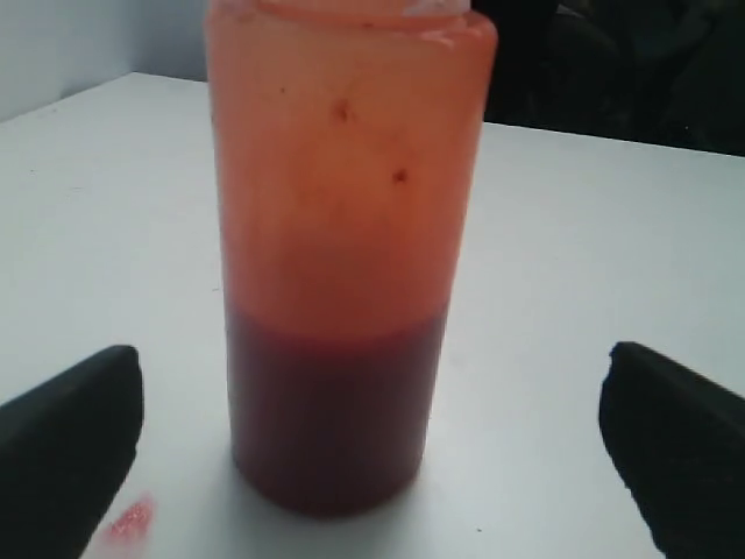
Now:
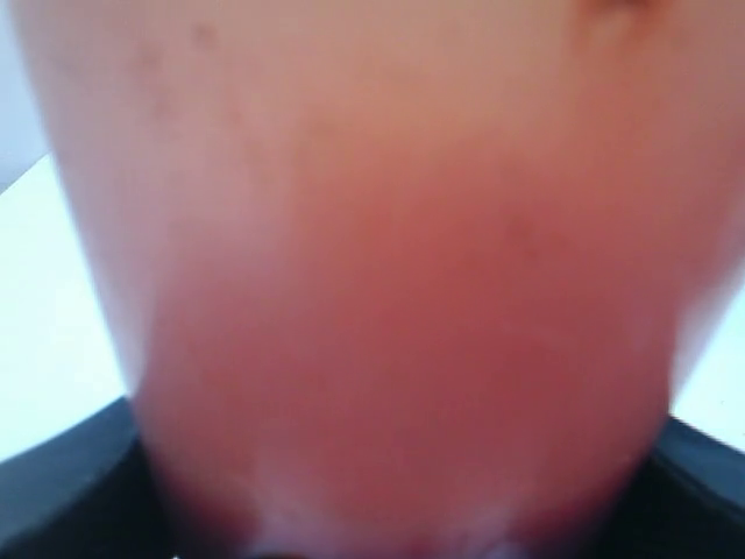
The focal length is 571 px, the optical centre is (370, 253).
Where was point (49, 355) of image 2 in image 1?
out of view
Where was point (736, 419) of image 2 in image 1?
out of view
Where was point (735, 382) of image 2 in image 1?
out of view
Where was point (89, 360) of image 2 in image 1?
out of view
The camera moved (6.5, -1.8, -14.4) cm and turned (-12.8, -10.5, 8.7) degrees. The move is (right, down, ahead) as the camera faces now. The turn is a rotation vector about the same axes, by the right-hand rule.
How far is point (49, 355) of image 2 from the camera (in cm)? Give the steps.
Match in image 1: out of view, so can't triangulate
Estimated depth ≈ 37.0 cm
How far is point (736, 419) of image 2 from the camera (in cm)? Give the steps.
Match in image 1: out of view, so can't triangulate
Estimated depth ≈ 27.3 cm
